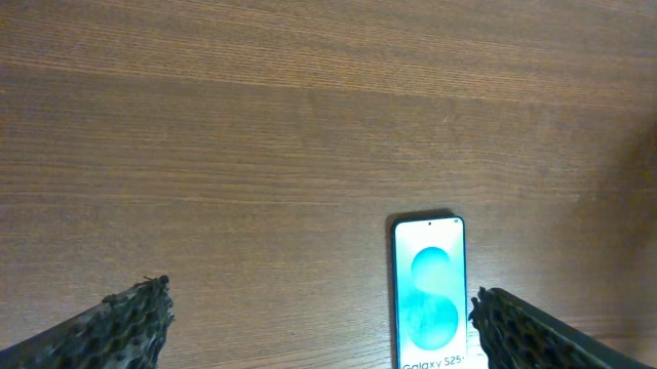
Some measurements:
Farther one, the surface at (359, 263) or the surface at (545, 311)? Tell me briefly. The surface at (545, 311).
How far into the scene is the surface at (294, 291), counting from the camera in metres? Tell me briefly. Estimated at 0.303 m.
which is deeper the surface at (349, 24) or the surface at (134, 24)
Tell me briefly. I'd go with the surface at (349, 24).
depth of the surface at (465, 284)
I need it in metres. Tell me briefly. Looks like 0.333 m.
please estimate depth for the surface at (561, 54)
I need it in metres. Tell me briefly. I'd say 0.367 m.
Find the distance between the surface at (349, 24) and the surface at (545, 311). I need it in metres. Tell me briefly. That's roughly 0.371 m.
